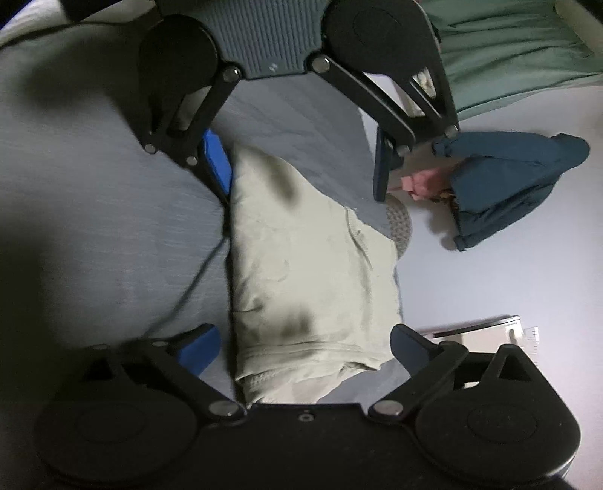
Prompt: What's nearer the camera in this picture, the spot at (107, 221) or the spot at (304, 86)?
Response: The spot at (107, 221).

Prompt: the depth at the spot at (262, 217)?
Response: 178mm.

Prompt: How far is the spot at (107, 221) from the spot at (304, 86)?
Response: 370mm.

